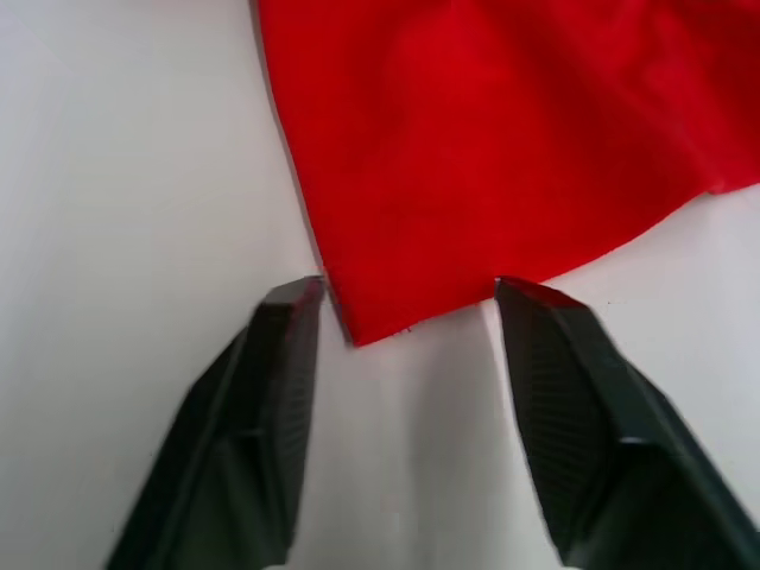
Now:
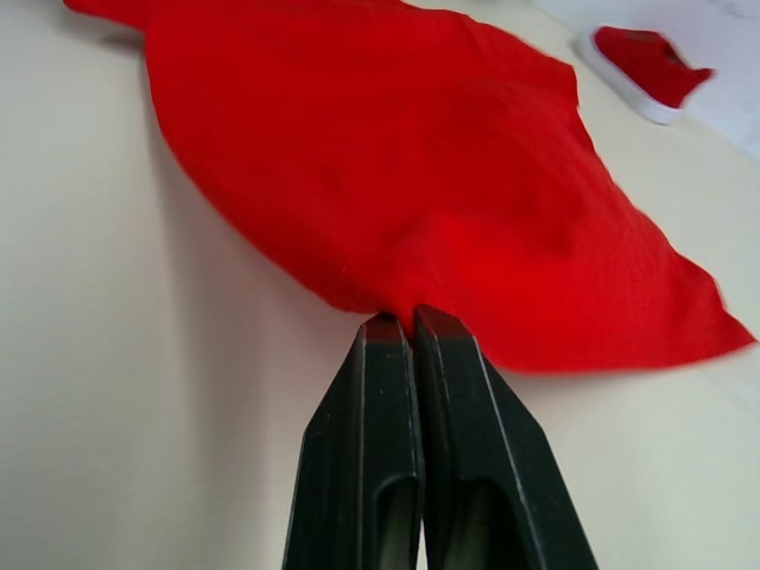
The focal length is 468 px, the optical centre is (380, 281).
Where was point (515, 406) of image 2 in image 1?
on the gripper
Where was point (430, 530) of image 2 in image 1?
on the gripper
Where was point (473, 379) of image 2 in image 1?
on the gripper
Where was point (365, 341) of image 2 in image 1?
on the gripper
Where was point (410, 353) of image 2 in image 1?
on the gripper
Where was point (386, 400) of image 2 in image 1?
on the gripper
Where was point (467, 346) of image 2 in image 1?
on the gripper
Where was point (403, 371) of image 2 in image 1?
on the gripper
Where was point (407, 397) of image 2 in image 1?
on the gripper
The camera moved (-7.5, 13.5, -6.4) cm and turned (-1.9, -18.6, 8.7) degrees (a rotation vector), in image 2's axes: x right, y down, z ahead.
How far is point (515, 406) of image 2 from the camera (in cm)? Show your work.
Match in image 1: it moves with the camera, so can't triangulate
Estimated depth ≈ 6.5 cm
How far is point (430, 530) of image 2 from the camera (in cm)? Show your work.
Match in image 1: it moves with the camera, so can't triangulate
Estimated depth ≈ 6.6 cm
